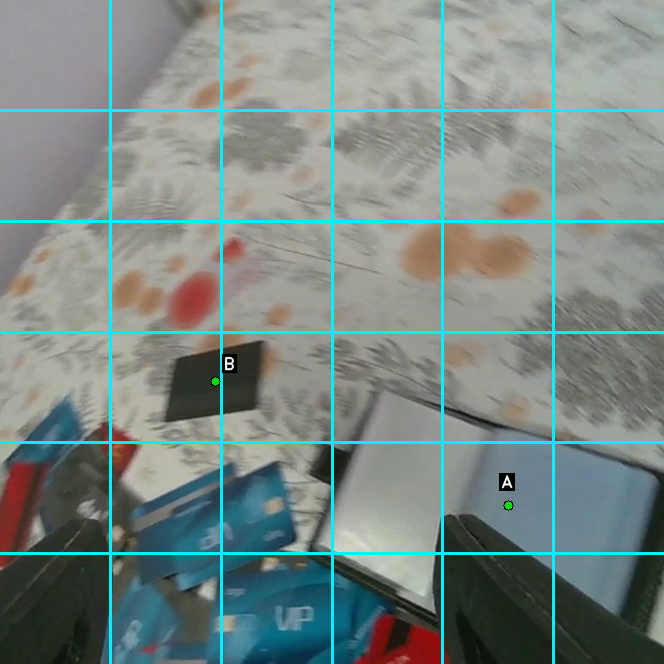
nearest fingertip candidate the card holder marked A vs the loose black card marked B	The card holder.
